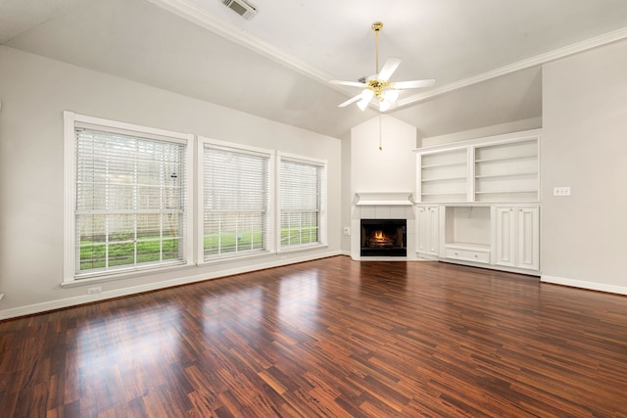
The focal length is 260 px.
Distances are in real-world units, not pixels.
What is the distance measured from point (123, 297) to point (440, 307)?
12.5 ft

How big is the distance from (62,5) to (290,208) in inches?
157

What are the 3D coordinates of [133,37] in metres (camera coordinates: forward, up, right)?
(2.89, 1.90, -1.99)

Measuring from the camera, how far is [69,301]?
2943 millimetres

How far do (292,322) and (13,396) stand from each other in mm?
1866

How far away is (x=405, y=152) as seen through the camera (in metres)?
5.77

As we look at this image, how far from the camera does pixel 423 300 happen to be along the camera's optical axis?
10.4 feet

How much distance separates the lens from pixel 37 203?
2773mm

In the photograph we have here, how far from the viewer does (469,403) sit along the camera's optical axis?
1468 millimetres

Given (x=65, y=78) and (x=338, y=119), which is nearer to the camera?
(x=65, y=78)

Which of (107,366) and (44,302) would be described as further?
(44,302)

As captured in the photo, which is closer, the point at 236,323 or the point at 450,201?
the point at 236,323

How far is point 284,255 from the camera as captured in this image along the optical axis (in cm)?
517

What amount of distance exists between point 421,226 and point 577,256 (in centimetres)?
239

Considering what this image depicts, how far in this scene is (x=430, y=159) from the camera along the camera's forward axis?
5.76 m

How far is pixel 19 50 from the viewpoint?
8.80 ft

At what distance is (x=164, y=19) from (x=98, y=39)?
0.73 meters

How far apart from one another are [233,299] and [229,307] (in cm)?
29

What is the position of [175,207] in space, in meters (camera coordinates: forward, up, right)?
(3.86, 0.03, -2.04)

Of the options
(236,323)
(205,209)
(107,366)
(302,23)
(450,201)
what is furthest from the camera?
(450,201)

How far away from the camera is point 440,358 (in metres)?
1.92

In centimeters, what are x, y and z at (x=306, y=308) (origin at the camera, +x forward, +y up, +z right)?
(290, -111, -8)

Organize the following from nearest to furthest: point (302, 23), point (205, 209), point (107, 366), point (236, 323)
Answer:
point (107, 366) → point (236, 323) → point (302, 23) → point (205, 209)
